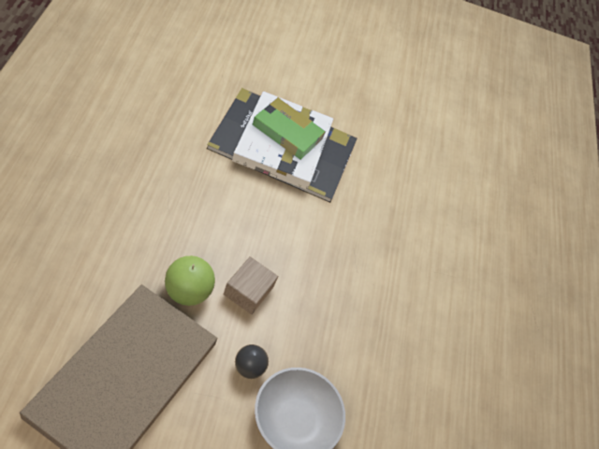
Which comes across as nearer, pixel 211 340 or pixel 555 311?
pixel 211 340

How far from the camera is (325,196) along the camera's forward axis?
1037mm

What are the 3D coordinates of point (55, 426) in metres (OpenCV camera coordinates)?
(-0.270, 0.223, 0.744)

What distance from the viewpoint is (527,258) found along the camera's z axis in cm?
107.5

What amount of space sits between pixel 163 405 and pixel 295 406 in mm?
165

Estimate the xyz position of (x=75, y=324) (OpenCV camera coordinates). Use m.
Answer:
(-0.279, 0.124, 0.838)

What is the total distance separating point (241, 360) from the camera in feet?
2.71

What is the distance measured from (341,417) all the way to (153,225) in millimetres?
367

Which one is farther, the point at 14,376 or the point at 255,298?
the point at 255,298

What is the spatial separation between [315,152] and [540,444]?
1.724ft

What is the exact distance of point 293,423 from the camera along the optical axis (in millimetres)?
830

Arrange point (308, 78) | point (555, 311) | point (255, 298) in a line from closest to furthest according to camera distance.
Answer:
point (255, 298), point (555, 311), point (308, 78)

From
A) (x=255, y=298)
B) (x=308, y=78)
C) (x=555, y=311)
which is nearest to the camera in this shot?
(x=255, y=298)

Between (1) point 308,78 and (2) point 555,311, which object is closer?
(2) point 555,311

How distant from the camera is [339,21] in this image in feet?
4.25

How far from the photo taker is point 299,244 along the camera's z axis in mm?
985

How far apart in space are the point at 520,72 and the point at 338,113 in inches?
17.14

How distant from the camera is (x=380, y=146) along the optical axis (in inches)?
44.72

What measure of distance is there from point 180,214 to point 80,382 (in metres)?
0.28

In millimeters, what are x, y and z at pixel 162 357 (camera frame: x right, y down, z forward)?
(-167, 162, 816)

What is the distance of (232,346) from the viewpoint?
871 mm

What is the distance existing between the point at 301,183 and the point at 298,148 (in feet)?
0.18

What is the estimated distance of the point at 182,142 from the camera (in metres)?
1.04
